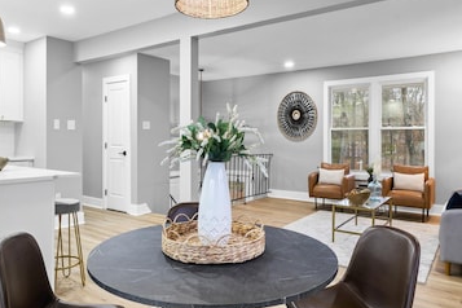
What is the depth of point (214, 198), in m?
1.54
